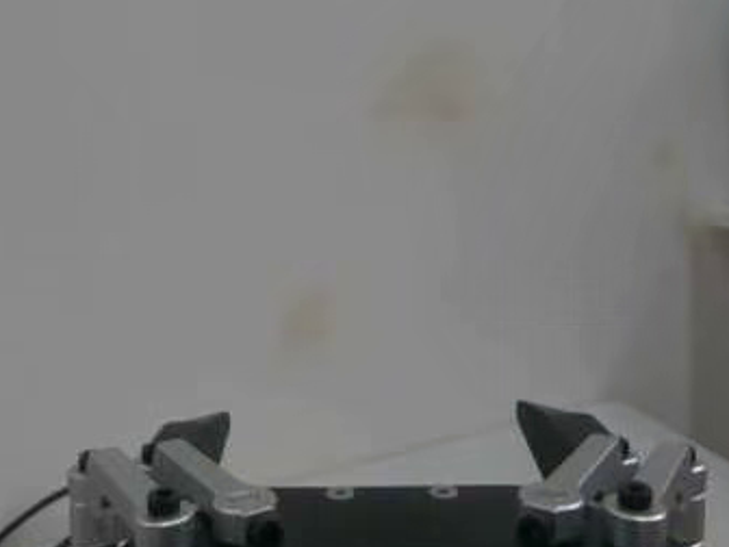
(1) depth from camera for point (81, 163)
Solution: 60.0 centimeters.
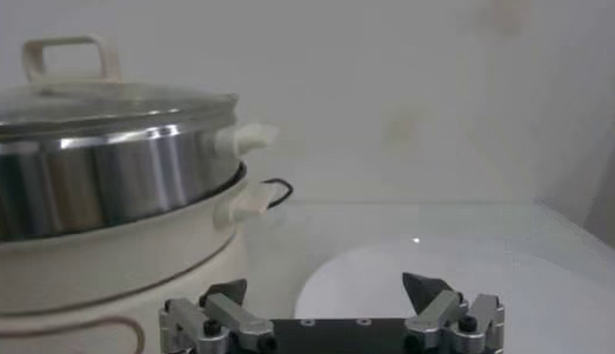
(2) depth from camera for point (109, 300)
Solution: 27.8 centimeters.
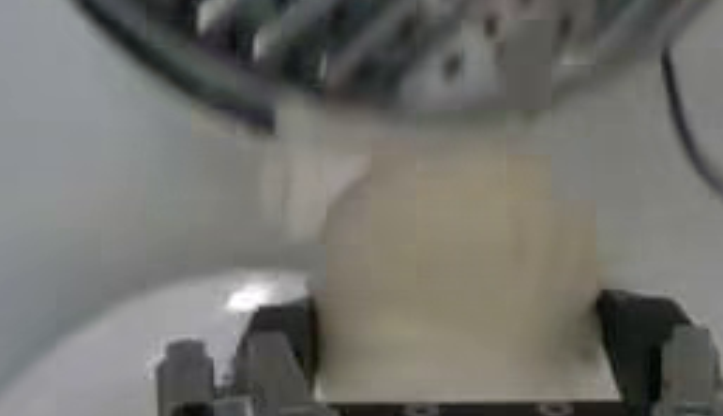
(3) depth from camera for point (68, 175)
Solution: 48.9 centimeters.
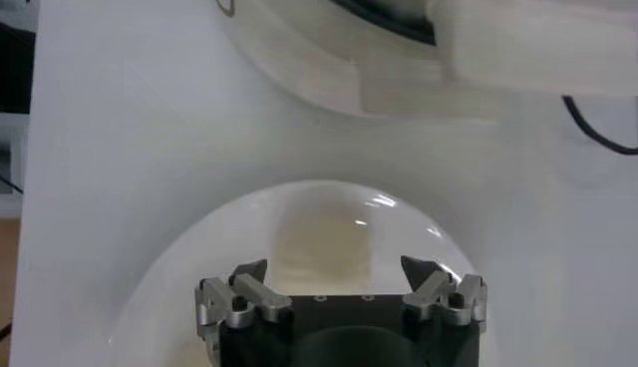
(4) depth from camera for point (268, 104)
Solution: 28.1 centimeters.
